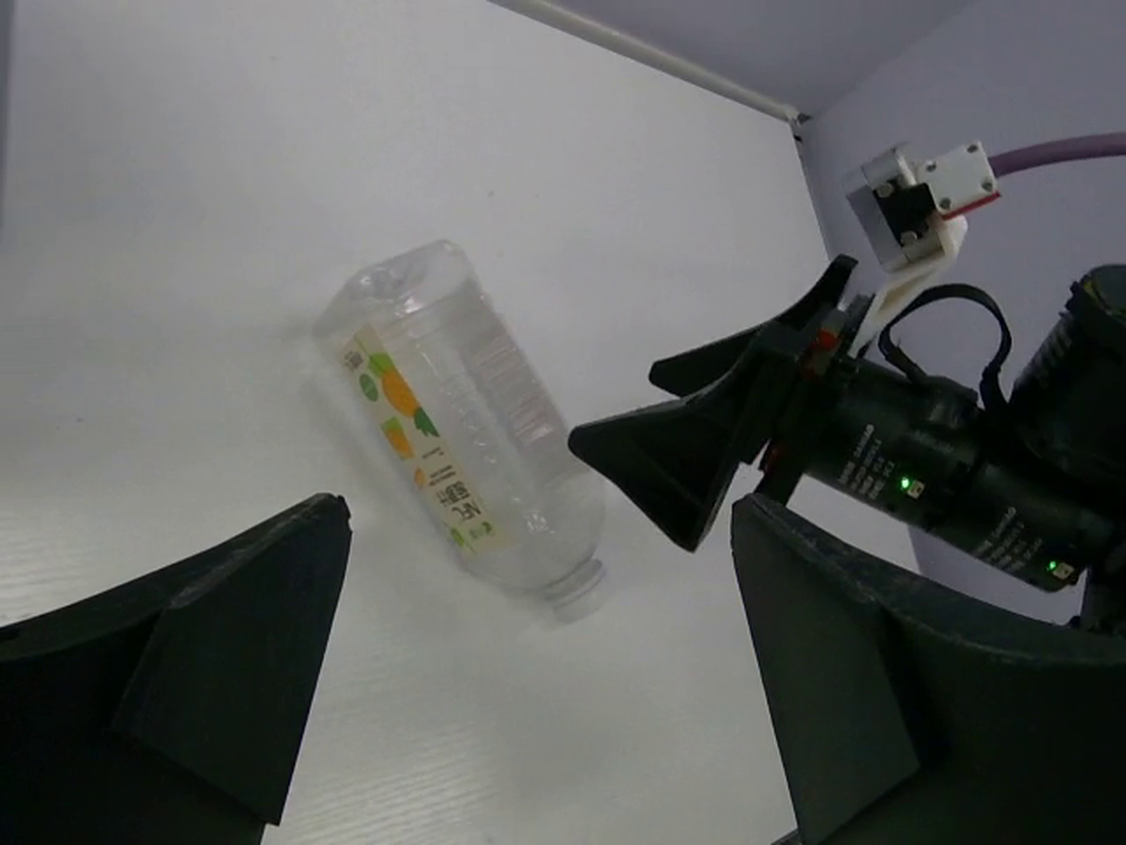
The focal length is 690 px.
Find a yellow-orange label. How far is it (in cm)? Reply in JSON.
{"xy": [405, 423], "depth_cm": 37.0}
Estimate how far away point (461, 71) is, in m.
0.539
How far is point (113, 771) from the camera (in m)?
0.073
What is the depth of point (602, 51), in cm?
66.0
